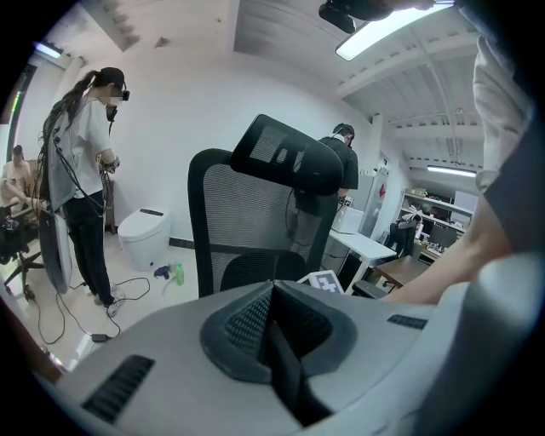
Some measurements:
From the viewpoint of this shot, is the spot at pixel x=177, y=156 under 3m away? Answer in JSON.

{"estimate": true}

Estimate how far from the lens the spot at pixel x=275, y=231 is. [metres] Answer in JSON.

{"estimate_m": 0.54}

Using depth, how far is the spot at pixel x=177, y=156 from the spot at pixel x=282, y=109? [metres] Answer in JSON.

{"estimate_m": 1.76}

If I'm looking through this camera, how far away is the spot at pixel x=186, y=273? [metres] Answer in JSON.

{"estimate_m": 1.52}

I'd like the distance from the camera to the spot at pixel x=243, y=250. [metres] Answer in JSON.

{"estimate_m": 0.50}

